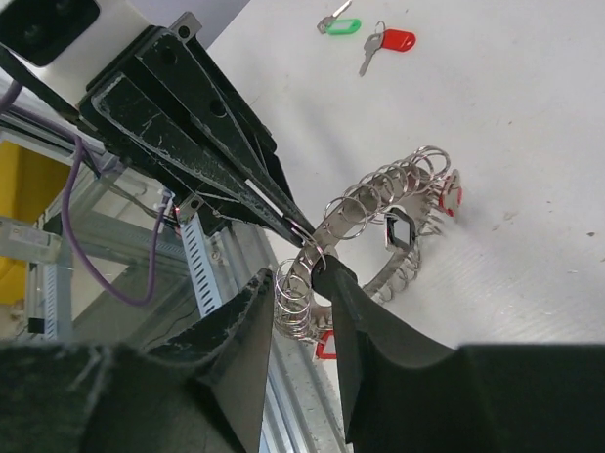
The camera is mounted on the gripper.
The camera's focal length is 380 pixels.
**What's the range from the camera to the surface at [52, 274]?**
It's 0.748 m away.

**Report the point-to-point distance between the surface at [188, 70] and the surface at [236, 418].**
I'd say 0.169 m.

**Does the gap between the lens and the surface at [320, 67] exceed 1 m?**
Nope.

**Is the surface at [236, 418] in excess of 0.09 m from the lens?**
Nope.

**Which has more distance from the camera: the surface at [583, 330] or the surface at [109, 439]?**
I think the surface at [583, 330].

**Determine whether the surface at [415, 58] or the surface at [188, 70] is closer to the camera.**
The surface at [188, 70], by the look of it.

